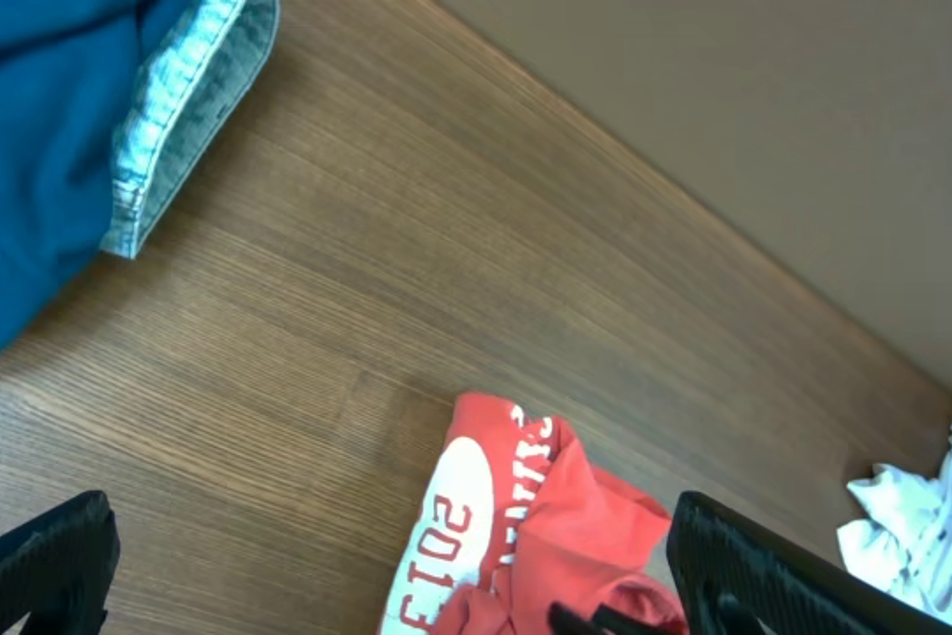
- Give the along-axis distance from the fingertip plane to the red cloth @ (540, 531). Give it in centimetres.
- Looks like 16.4 cm.
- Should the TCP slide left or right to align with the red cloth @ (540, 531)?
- From what I can see, right.
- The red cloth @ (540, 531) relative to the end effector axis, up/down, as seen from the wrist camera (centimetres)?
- Move 17.5 cm down.
